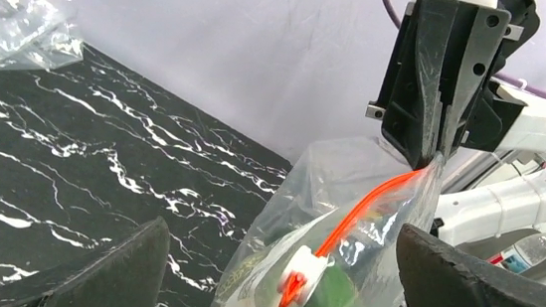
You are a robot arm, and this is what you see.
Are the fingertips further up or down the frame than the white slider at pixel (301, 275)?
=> Up.
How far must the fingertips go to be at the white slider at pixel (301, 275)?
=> 2.0 cm.
